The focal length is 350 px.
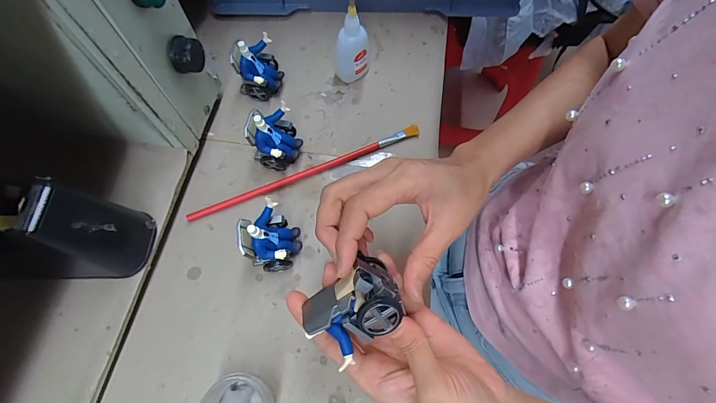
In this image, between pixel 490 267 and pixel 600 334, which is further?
pixel 490 267

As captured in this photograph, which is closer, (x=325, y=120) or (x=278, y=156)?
(x=278, y=156)

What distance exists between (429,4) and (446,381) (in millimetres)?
444

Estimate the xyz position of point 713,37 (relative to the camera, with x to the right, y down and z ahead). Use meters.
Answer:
(0.170, -0.078, 0.169)

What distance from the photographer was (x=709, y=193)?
0.167m

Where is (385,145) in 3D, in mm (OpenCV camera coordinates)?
(30, -62, 391)

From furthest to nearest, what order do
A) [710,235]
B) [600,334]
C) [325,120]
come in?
[325,120] → [600,334] → [710,235]

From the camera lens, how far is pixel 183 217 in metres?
0.355

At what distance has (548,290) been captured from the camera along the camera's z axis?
0.290m

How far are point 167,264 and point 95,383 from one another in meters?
0.107

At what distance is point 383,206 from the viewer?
21.7 cm

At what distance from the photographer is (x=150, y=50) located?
28.7 cm

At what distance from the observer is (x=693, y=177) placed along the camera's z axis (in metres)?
0.174

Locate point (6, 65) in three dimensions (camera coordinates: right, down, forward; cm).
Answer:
(-27.1, -10.5, 27.3)

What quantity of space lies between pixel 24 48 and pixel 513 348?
0.487m

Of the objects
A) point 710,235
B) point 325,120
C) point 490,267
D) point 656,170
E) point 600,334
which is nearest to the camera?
point 710,235

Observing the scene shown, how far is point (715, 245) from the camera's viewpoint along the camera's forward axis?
0.166 meters

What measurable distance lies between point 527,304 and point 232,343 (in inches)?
10.33

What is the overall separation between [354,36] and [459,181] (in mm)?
223

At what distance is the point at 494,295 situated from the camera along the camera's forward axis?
0.356 meters

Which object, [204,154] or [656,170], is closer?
[656,170]

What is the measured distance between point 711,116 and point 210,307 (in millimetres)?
373

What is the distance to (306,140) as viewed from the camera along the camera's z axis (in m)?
0.397
